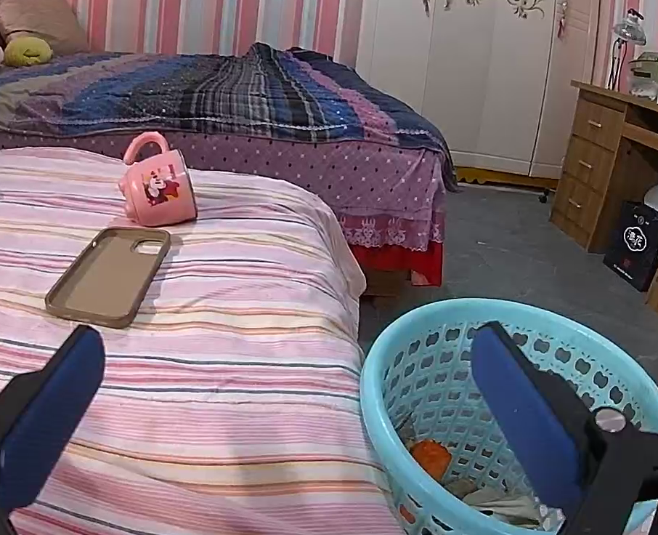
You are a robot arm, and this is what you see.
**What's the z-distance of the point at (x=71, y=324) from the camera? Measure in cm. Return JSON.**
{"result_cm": 29.8}

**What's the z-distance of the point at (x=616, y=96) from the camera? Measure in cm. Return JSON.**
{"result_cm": 157.7}

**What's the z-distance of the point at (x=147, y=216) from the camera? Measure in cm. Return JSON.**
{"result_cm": 43.6}

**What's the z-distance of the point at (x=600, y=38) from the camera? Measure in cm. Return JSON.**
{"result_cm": 223.8}

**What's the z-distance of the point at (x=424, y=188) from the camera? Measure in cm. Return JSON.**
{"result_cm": 105.4}

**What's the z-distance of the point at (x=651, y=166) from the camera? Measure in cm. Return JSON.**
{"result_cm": 166.3}

